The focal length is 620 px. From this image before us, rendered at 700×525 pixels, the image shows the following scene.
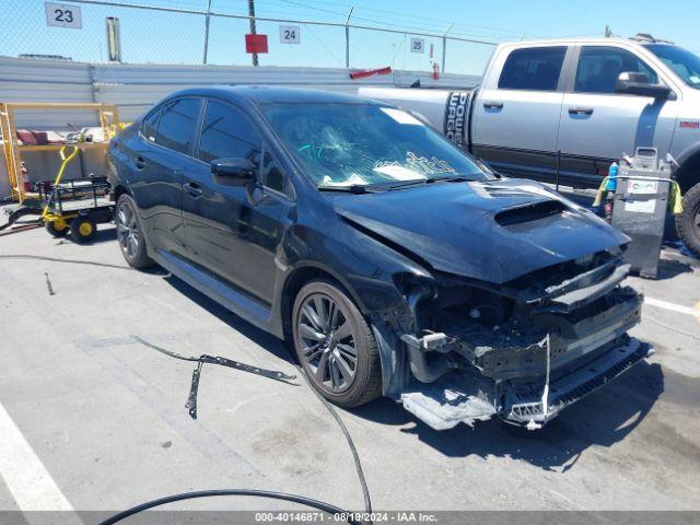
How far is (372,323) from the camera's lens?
3.23m

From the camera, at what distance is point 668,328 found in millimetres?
4879

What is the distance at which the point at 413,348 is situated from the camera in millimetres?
3059

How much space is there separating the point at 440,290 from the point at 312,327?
906 mm

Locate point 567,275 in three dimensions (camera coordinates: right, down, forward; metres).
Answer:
(1.14, 0.07, 3.27)

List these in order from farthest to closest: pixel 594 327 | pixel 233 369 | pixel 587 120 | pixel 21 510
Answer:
pixel 587 120 > pixel 233 369 > pixel 594 327 > pixel 21 510

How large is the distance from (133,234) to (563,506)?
452 centimetres

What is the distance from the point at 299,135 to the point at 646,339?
2.99 meters

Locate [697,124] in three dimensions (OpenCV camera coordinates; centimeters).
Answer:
(353, -141, 632)

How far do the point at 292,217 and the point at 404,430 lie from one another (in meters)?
1.37

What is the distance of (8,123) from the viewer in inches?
324

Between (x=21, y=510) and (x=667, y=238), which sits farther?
(x=667, y=238)

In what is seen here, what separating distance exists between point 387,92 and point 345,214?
6.36 metres

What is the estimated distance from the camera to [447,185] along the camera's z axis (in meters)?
3.93

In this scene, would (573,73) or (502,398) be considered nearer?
(502,398)

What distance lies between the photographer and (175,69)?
46.6 feet

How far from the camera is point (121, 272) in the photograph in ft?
19.9

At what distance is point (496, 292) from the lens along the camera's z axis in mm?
3010

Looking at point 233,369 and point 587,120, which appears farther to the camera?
point 587,120

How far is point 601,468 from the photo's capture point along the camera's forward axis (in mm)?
3100

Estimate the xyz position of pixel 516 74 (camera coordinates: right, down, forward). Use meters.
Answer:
(2.11, -2.38, 7.86)

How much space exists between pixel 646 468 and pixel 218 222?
298 cm

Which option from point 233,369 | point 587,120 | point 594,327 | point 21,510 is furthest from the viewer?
point 587,120
